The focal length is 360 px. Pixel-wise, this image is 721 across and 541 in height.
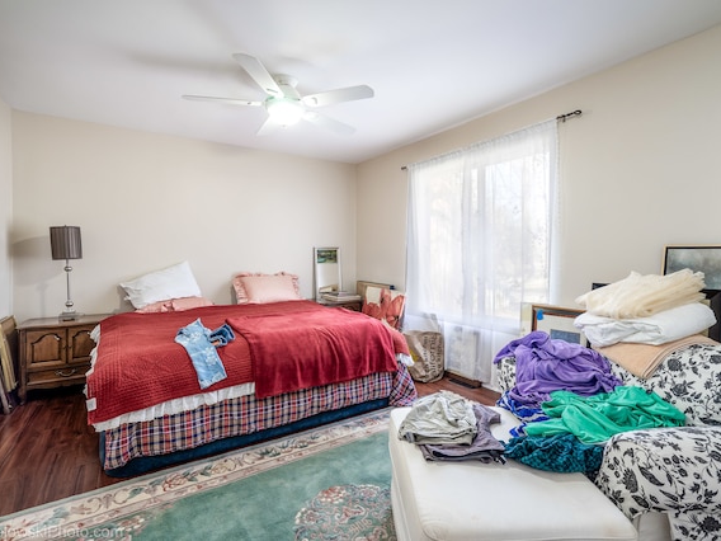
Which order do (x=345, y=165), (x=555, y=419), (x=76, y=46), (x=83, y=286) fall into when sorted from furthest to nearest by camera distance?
(x=345, y=165)
(x=83, y=286)
(x=76, y=46)
(x=555, y=419)

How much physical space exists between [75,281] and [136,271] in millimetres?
502

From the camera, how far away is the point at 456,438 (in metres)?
1.44

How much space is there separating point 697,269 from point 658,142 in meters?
0.81

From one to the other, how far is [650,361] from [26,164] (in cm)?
489

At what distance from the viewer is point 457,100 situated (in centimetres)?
300

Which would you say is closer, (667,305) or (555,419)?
(555,419)

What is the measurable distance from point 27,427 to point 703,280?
4.44 m

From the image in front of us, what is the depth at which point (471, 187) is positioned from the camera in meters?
3.35

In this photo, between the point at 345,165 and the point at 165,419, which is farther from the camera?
the point at 345,165

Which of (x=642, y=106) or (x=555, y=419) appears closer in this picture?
(x=555, y=419)

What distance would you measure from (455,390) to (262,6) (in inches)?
125

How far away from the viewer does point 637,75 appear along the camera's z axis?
89.7 inches

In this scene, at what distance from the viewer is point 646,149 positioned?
7.38ft

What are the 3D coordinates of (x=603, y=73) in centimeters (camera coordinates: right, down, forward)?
(168, -136, 245)

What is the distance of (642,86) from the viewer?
7.41ft

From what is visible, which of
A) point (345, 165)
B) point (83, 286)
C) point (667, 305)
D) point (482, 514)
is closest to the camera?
point (482, 514)

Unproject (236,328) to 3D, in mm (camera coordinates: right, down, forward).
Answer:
(-893, 418, 2639)

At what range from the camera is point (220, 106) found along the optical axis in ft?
10.3

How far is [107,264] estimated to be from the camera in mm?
3669

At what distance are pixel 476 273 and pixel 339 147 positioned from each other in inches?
89.0

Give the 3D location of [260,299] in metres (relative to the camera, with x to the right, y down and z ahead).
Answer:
(-1.12, 0.32, 4.12)

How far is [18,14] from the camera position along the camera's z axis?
1958mm
